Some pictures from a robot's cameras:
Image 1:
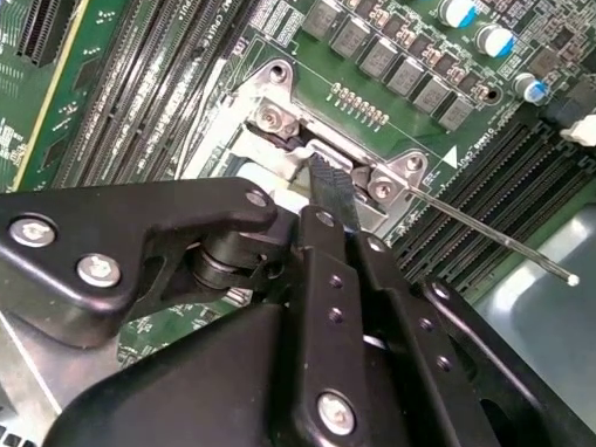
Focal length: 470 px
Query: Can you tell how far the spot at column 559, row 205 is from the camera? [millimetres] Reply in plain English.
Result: It's 166 mm away.
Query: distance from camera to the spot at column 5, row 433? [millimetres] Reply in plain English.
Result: Somewhere near 254 mm.
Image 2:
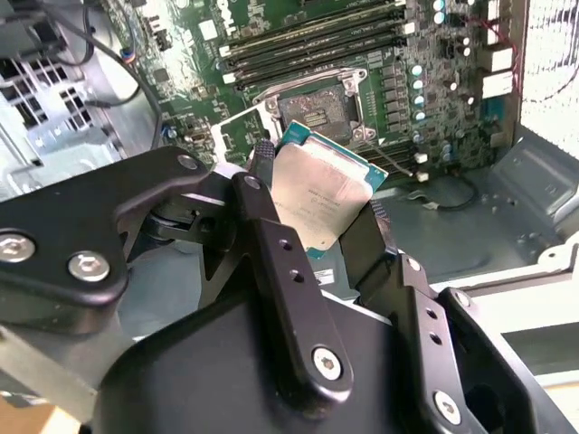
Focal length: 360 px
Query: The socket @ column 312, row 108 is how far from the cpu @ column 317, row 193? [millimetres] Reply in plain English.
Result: ~199 mm
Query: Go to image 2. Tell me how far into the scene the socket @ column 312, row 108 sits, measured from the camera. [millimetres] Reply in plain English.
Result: Roughly 323 mm.
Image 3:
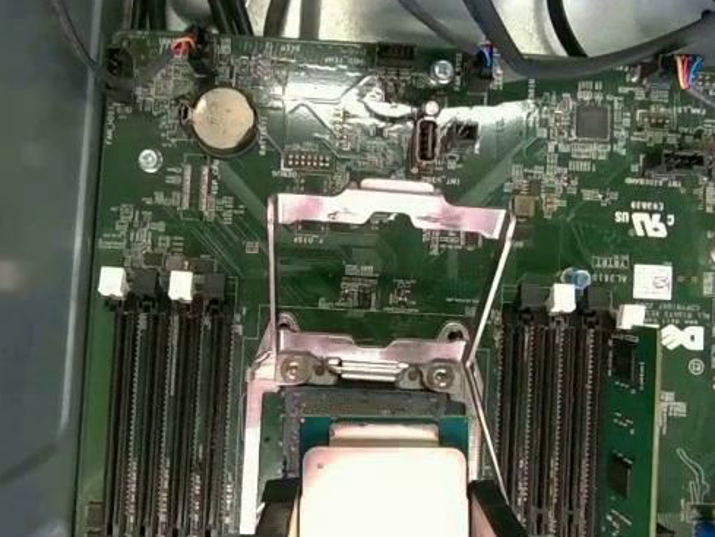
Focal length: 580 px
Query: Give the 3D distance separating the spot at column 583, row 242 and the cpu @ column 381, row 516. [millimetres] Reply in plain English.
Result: 110 mm or so.
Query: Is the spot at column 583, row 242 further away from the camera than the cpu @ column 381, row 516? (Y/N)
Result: Y
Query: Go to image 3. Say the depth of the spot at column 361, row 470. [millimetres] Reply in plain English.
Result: About 147 mm.
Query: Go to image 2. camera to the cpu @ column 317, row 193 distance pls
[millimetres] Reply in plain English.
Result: It's roughly 144 mm from the lens.
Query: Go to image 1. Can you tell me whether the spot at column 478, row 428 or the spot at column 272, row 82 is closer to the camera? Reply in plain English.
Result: The spot at column 478, row 428 is nearer.
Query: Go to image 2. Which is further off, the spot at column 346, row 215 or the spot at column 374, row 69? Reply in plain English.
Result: The spot at column 374, row 69.
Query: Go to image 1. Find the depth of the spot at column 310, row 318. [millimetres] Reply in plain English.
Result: Estimated at 78 mm.
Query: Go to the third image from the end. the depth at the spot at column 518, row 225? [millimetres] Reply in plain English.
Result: Depth: 173 mm.
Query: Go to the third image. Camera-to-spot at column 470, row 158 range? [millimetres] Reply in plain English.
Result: It's 193 mm away.
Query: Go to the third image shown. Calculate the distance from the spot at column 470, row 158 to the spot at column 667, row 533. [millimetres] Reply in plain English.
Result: Approximately 135 mm.
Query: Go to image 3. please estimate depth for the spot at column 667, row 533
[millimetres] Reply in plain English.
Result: I'd estimate 184 mm.
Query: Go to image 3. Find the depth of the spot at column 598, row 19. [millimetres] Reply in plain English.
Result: The depth is 210 mm.
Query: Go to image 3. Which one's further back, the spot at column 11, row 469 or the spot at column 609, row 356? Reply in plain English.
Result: The farther one is the spot at column 609, row 356.
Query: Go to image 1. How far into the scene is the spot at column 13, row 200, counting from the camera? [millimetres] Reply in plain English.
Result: Somewhere near 71 mm.
